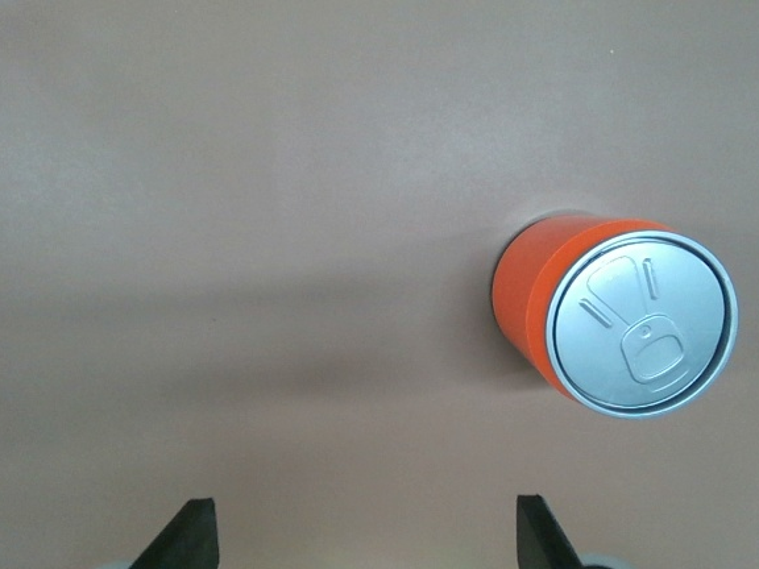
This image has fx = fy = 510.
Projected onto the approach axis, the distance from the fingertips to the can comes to 26.6cm.
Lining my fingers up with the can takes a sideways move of 19.3cm right.
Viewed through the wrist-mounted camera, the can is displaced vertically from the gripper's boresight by 3.9cm up.
